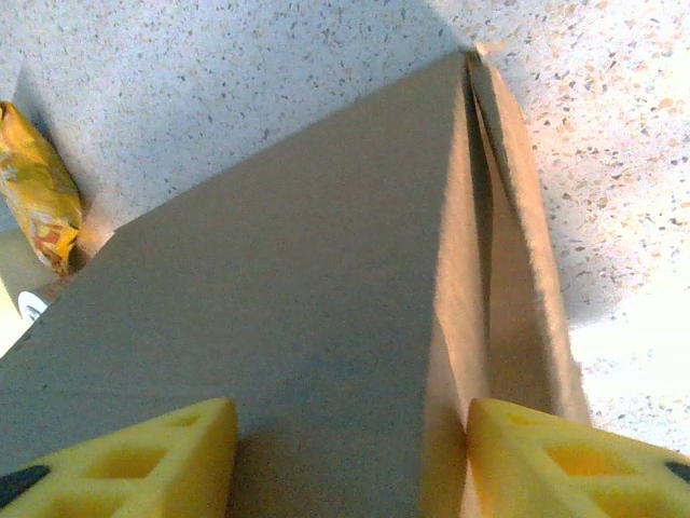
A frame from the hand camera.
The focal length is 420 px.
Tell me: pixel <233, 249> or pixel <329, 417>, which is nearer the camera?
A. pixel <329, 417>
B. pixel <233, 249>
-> A. pixel <329, 417>
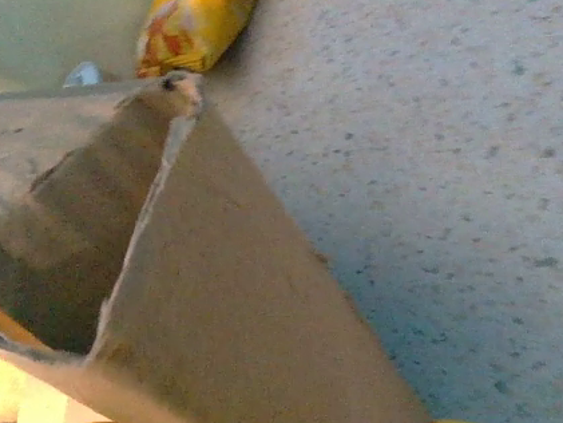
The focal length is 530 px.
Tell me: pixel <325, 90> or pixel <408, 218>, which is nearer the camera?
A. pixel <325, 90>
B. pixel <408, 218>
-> B. pixel <408, 218>
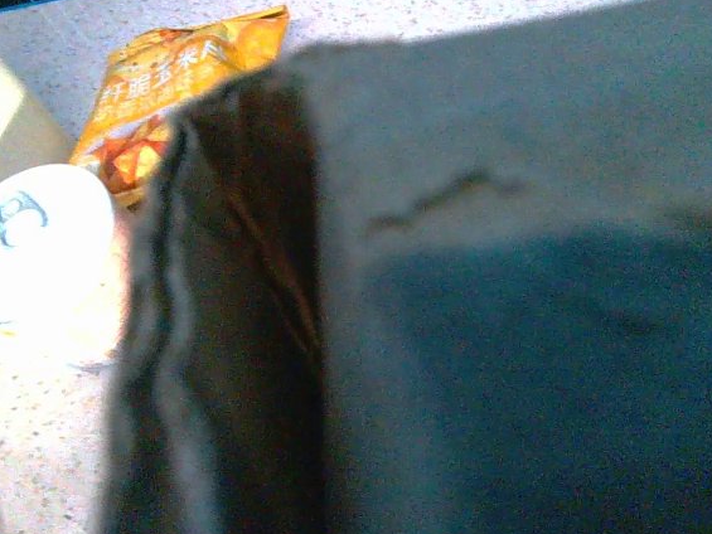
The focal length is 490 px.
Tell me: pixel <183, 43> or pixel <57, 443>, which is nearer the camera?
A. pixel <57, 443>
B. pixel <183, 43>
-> A. pixel <57, 443>
